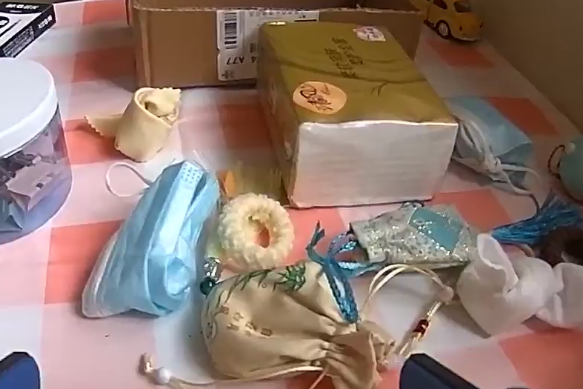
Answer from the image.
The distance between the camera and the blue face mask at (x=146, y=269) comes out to 24 cm.
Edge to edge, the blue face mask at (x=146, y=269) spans 5 cm.
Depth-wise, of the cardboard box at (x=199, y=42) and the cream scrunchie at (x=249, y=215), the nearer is the cream scrunchie.
